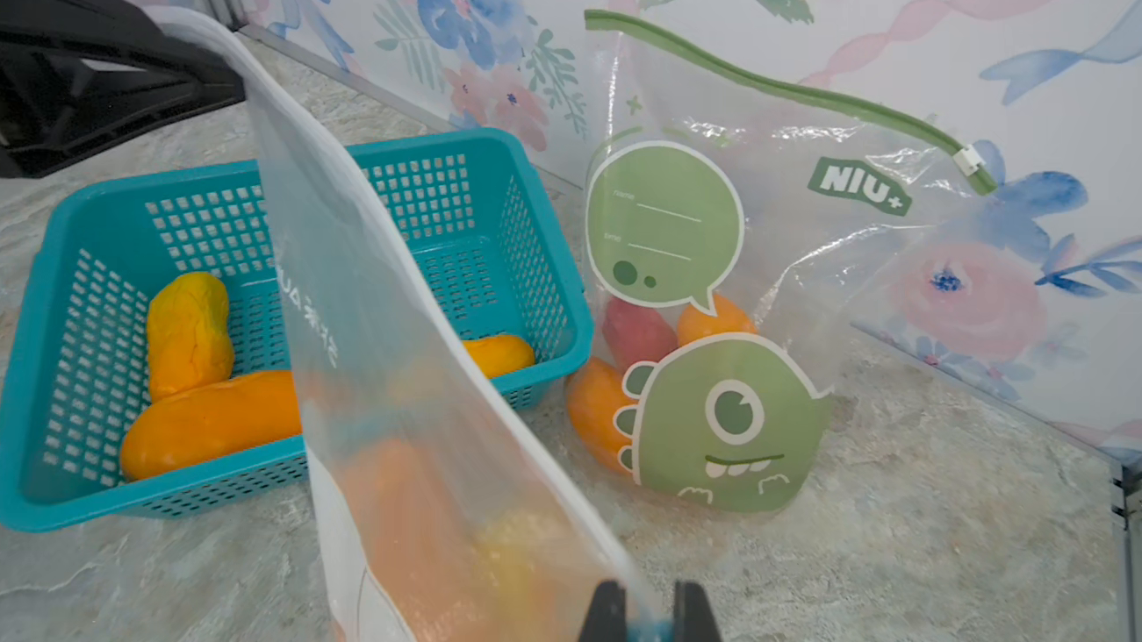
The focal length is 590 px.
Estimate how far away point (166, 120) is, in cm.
21.4
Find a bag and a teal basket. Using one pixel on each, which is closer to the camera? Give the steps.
Bag: pixel (763, 187), depth ≈ 39.6 cm
Teal basket: pixel (154, 227), depth ≈ 48.1 cm
Depths: 39.6 < 48.1
Closer to the camera: bag
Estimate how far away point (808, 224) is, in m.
0.398
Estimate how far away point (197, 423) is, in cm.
39.5
